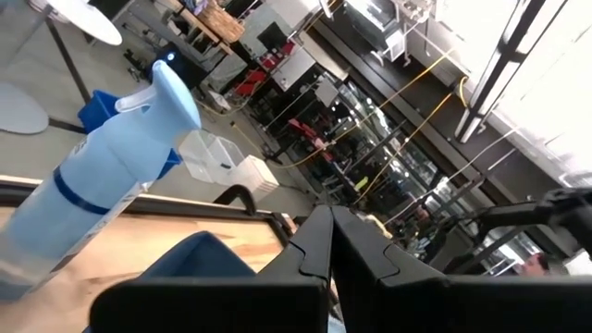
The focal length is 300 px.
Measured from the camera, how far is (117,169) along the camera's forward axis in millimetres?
227

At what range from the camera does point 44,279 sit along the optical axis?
26.6cm

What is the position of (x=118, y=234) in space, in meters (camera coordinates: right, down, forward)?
(-0.255, 0.091, 0.420)

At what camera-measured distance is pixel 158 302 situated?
35 millimetres

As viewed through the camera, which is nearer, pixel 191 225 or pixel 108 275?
pixel 108 275

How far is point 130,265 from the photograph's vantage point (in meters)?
0.397

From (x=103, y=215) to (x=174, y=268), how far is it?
10.2cm

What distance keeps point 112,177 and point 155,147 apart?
0.039m

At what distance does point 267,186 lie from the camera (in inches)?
140.27

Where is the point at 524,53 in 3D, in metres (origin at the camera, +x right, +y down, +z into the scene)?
(1.679, -0.867, 2.201)

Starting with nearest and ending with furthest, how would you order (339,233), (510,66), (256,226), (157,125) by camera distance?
(339,233)
(157,125)
(256,226)
(510,66)

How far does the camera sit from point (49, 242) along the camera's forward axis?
24.0 centimetres

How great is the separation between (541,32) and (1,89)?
136.84 inches

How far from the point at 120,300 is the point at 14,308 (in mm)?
345

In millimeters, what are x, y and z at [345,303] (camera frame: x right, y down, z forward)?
(13, 37, 81)

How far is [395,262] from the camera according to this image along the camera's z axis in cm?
6.4

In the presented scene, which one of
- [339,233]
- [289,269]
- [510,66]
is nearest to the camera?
[289,269]

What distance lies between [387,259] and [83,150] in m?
0.242

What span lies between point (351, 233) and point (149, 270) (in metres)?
0.217

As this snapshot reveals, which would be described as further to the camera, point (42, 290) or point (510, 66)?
point (510, 66)

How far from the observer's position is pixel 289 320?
0.036 meters

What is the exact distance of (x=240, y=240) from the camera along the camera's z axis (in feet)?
2.246
